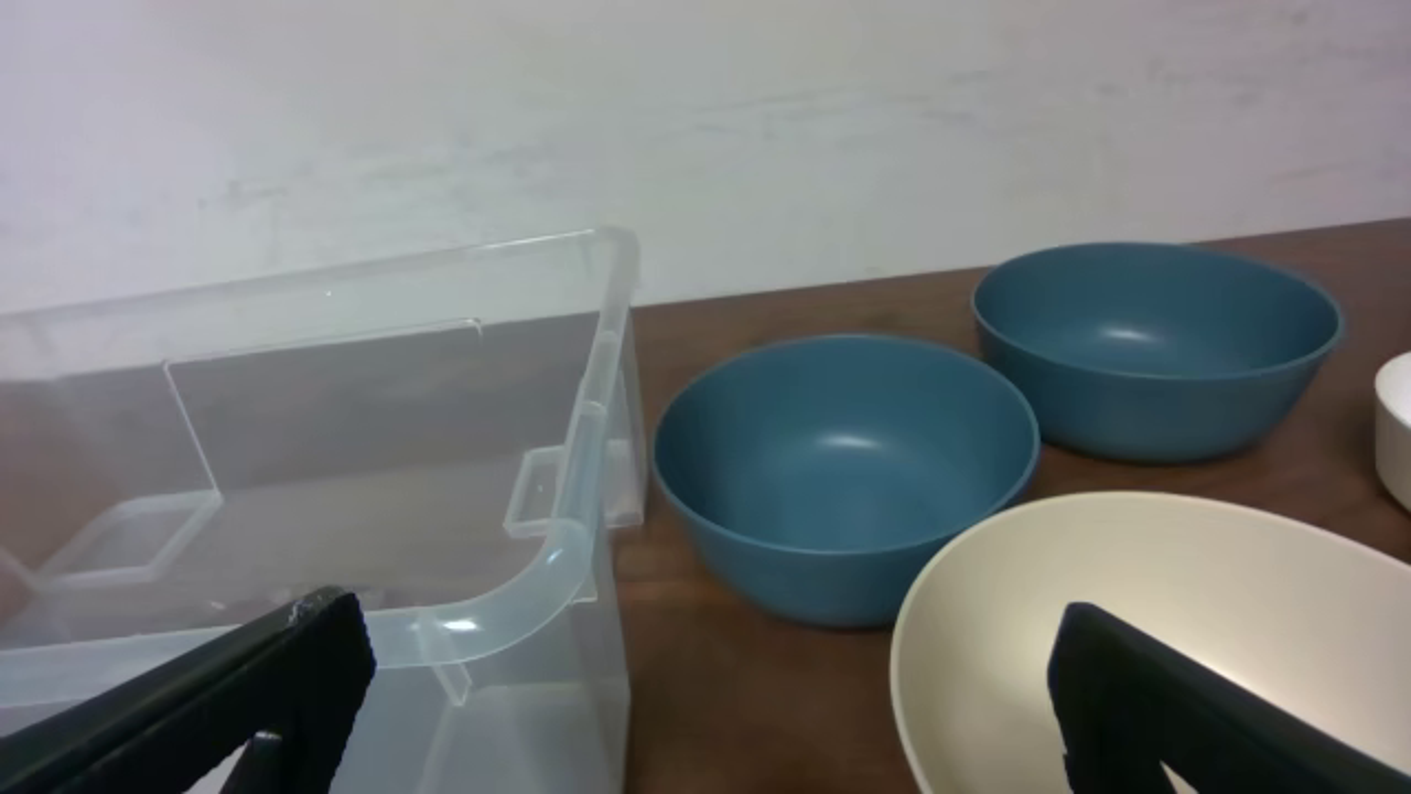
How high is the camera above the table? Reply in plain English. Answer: The lens's height over the table is 24.5 cm.
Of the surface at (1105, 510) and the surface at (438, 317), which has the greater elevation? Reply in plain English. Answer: The one that's higher is the surface at (438, 317).
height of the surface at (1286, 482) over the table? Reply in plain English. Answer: The surface at (1286, 482) is 0.0 cm above the table.
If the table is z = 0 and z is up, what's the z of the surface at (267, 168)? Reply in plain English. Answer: Relative to the table, the height of the surface at (267, 168) is 16.0 cm.
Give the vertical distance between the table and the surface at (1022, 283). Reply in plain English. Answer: Relative to the table, the height of the surface at (1022, 283) is 5.0 cm.
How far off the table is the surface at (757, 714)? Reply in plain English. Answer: Relative to the table, the height of the surface at (757, 714) is 0.0 cm.
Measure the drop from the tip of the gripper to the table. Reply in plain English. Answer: To bring its tips level with the table, the hand must descend 16.7 cm.
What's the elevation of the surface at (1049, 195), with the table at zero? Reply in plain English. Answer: Measured up from the table, the surface at (1049, 195) is at 5.2 cm.
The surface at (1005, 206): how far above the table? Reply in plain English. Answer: The surface at (1005, 206) is 4.8 cm above the table.
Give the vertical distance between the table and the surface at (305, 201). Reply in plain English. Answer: Relative to the table, the height of the surface at (305, 201) is 13.0 cm.
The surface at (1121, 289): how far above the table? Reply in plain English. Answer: The surface at (1121, 289) is 3.7 cm above the table.
